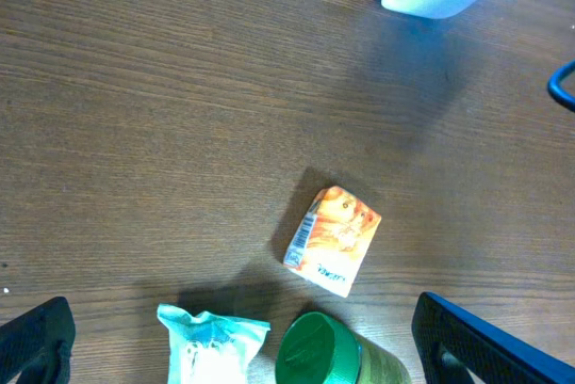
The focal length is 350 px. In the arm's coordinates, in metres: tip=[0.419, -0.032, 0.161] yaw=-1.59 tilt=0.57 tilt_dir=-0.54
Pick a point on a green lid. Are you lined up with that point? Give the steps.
Green lid: at (319, 361)
Going straight down, the gripper lands at: (174, 244)
Error right in the picture ≈ 0.095 m
Error up in the picture ≈ -0.077 m
Picture right, in the arm's axes = (cos(yaw), sin(yaw)) = (cos(-1.59), sin(-1.59)) = (-0.019, -1.000)
Picture up, in the arm's axes = (-sin(yaw), cos(yaw)) = (1.000, -0.019)
Move = error right · picture right + error up · picture up = 0.095 · (-0.019, -1.000) + (-0.077) · (1.000, -0.019) = (-0.079, -0.094) m
New position = tip + move = (0.419, -0.032) + (-0.079, -0.094) = (0.340, -0.126) m
Length of the move = √((-0.079)² + (-0.094)²) = 0.123 m
Lined up (within 0.02 m)? 0.123 ≥ 0.02, so no
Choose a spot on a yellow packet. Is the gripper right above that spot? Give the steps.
Yellow packet: at (335, 230)
Going straight down, the gripper lands at: (174, 244)
Error right in the picture ≈ 0.123 m
Error up in the picture ≈ 0.010 m
Picture right, in the arm's axes = (cos(yaw), sin(yaw)) = (cos(-1.59), sin(-1.59)) = (-0.019, -1.000)
Picture up, in the arm's axes = (-sin(yaw), cos(yaw)) = (1.000, -0.019)
Move = error right · picture right + error up · picture up = 0.123 · (-0.019, -1.000) + 0.010 · (1.000, -0.019) = (0.008, -0.123) m
New position = tip + move = (0.419, -0.032) + (0.008, -0.123) = (0.427, -0.155) m
Length of the move = √(0.008² + (-0.123)²) = 0.123 m
Lined up (within 0.02 m)? 0.123 ≥ 0.02, so no
